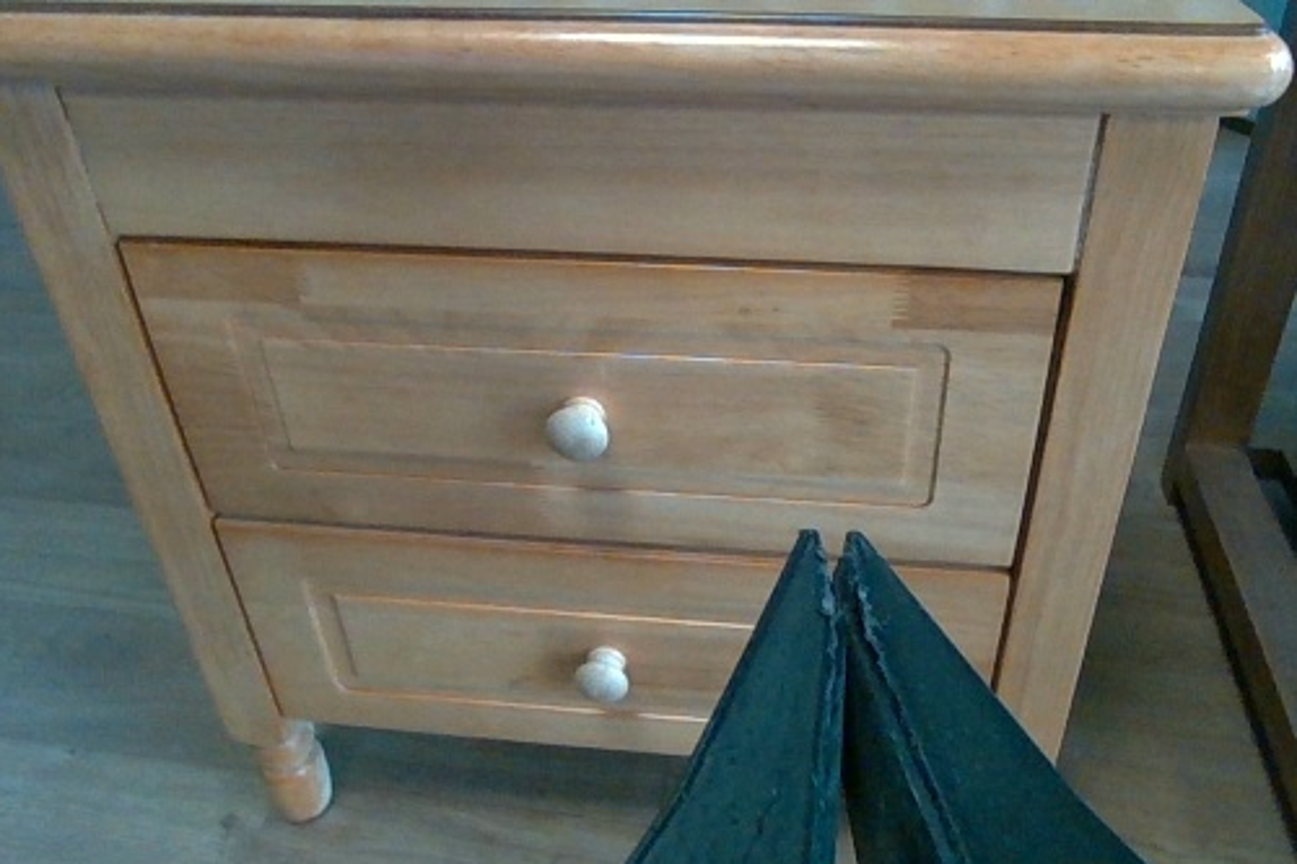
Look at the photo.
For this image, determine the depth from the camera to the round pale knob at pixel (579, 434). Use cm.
41.1cm.

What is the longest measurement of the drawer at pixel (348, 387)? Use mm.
368mm.

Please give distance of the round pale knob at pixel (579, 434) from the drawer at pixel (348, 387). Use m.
0.106m.

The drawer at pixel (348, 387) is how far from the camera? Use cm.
43.6cm.

